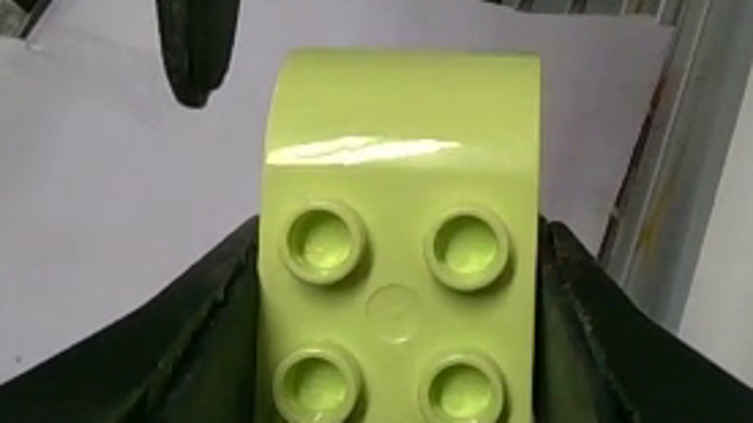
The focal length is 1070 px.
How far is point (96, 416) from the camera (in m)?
0.08
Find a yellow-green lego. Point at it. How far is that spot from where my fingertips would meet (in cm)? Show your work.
Where the fingertips would meet: pixel (408, 247), depth ≈ 14.9 cm
Yellow-green lego: pixel (402, 154), depth ≈ 12.1 cm
Forward = object depth - fingertip depth = 12.1 - 14.9 = -2.8 cm
Right of the fingertips ≈ 0.1 cm
Down from the fingertips ≈ -1.4 cm
Total distance = √(forward² + right² + down²) = √((-2.8)² + 0.1² + (-1.4)²) = 3.1 cm
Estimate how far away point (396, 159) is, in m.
0.12
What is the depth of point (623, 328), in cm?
10.3
